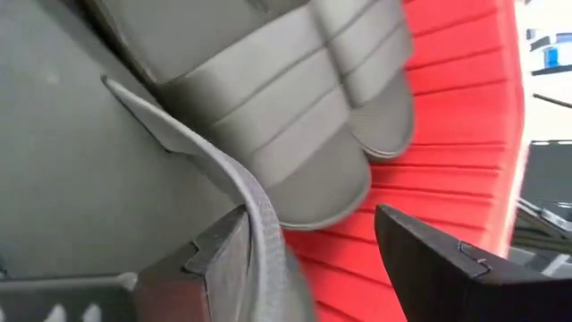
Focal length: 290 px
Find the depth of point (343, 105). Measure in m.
Maybe 0.182 m.
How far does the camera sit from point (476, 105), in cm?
About 26.3 cm from the camera.
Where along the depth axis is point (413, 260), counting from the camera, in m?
Roughly 0.080 m.
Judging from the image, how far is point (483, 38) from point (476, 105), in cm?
roughly 5.9 cm
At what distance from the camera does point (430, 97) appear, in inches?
About 11.4 in.
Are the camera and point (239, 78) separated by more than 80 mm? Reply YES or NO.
YES.
